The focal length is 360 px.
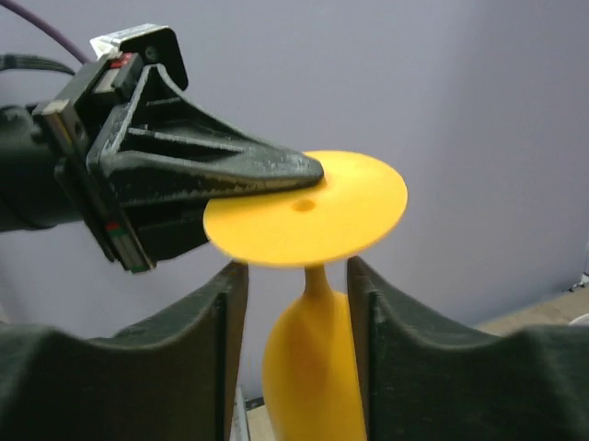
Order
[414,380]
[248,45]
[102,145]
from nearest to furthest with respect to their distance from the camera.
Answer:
[414,380]
[102,145]
[248,45]

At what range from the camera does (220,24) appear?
17.03 inches

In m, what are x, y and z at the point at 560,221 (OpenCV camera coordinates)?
(0.498, -0.007, 0.682)

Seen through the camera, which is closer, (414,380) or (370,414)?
(414,380)

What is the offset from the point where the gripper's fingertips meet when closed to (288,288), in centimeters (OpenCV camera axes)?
(-1.9, 8.8, 44.0)

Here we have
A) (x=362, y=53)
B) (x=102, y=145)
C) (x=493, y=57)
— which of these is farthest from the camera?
(x=493, y=57)

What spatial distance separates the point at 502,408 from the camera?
42 millimetres

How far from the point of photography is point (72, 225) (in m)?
0.476

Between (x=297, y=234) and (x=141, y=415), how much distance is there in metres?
0.073

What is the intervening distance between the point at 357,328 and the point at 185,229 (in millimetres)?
79

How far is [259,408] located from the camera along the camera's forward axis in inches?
23.73

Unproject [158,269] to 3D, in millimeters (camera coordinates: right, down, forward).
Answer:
(-208, 65, 529)

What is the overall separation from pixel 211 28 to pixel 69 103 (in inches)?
14.52

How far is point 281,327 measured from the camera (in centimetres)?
17.2

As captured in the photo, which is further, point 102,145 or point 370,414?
point 102,145

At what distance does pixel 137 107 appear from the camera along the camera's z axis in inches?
6.12

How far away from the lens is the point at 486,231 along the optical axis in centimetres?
64.8

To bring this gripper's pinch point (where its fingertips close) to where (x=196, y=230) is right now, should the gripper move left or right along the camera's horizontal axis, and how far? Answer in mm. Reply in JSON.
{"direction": "left", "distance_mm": 42}

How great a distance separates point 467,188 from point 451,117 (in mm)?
128

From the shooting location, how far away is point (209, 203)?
14.0cm

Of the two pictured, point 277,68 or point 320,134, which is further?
point 320,134

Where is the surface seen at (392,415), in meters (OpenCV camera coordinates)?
(0.020, 0.041, 0.078)

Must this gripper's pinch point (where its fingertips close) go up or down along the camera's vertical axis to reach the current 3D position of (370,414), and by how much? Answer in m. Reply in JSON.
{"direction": "down", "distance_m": 0.038}

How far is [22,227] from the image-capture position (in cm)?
16.3

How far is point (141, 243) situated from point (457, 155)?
54.3 centimetres

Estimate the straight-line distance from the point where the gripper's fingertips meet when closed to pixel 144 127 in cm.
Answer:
9.1

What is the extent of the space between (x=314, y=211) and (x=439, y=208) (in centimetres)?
52.5
